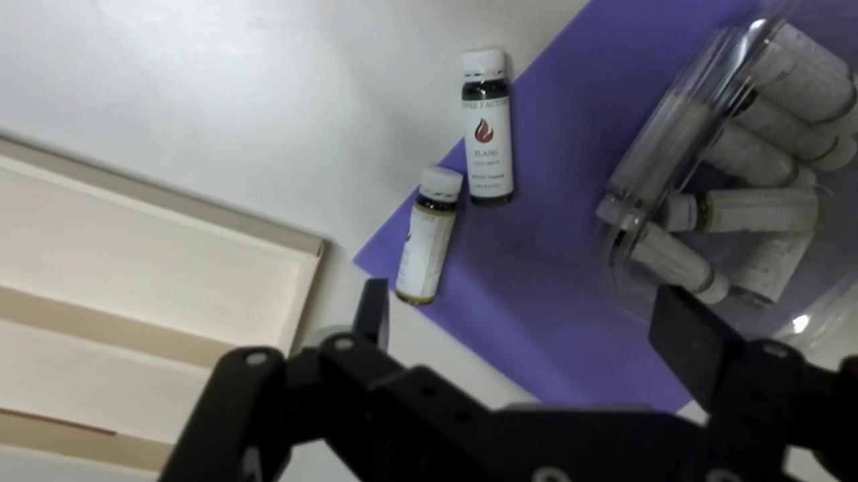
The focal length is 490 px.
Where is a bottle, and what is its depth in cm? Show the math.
Pixel: (484, 62)
Edges: (482, 49), (491, 206)
Apparent size = √((491 − 482)² + (206 − 49)²) = 157 px
Real size ≈ 8.4 cm
Distance from the camera = focal length × real size ÷ apparent size = 490 × 8.4 ÷ 157 = 26.2 cm
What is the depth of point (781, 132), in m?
0.253
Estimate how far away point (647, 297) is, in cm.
31.6
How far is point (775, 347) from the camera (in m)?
0.117
